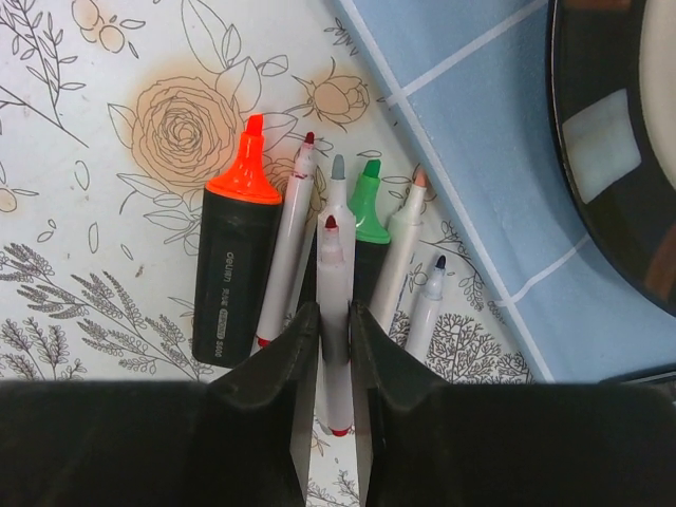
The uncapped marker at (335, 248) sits 35 millimetres from the gripper's fingertips.
